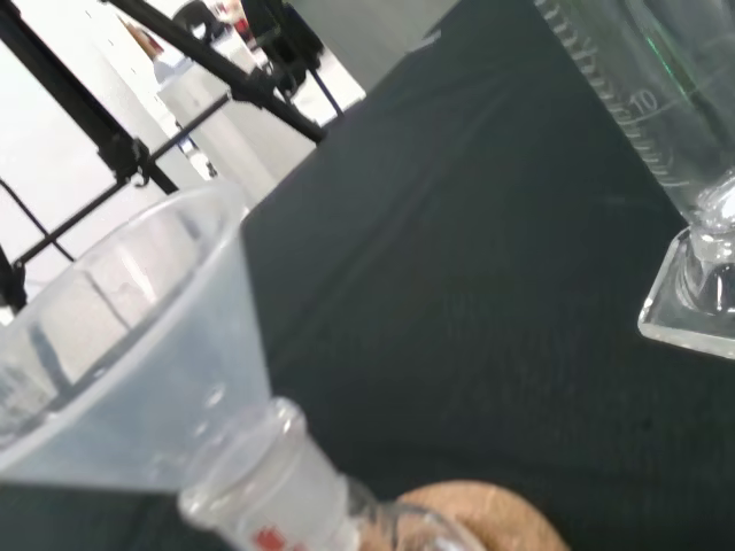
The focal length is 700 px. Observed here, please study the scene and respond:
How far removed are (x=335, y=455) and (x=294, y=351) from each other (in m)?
0.104

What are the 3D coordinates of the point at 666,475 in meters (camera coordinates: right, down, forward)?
(0.080, 0.054, 0.193)

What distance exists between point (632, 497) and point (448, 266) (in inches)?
7.00

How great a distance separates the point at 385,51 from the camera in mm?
1920

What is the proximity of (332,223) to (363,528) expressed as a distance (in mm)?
372

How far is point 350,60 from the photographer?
206.2 centimetres

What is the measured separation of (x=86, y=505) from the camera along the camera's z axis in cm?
37.9

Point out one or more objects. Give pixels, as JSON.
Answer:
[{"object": "funnel", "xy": [126, 356]}]

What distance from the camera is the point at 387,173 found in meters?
0.522

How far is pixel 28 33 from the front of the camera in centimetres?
78.3

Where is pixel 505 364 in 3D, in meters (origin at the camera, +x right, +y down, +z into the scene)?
(0.052, 0.034, 0.269)

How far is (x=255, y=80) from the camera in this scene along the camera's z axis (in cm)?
73.0

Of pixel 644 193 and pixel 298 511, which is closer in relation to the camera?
pixel 298 511

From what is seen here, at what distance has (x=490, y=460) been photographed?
23.4 centimetres

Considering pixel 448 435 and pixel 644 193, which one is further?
pixel 644 193

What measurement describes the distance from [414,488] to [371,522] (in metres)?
0.100

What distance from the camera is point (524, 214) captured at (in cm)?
35.3

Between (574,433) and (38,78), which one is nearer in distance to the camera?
(574,433)
